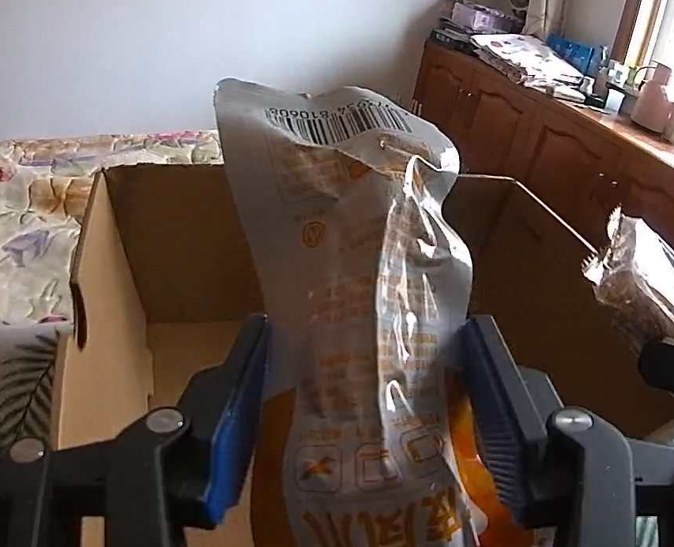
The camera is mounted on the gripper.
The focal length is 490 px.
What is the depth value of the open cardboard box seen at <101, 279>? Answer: 22.7 centimetres.
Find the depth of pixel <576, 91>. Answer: 148.0 centimetres.
